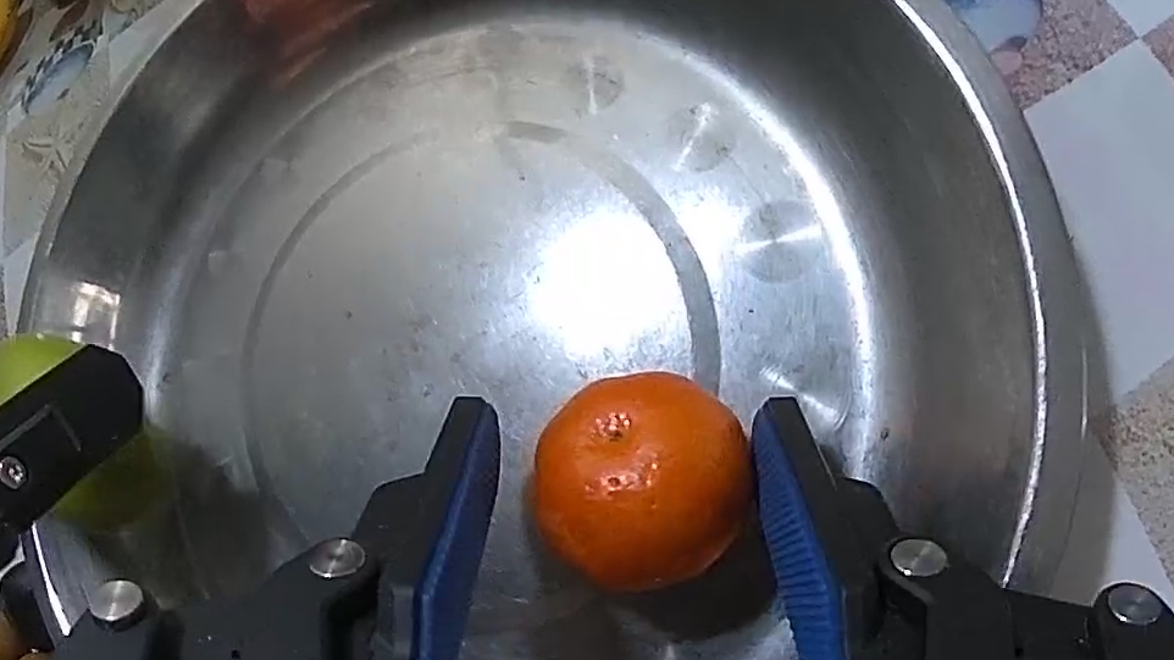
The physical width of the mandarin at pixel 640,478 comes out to 3.6 cm.
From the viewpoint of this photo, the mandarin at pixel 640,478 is 10.6 cm away.
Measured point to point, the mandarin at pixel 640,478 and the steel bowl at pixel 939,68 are 8.4 cm apart.
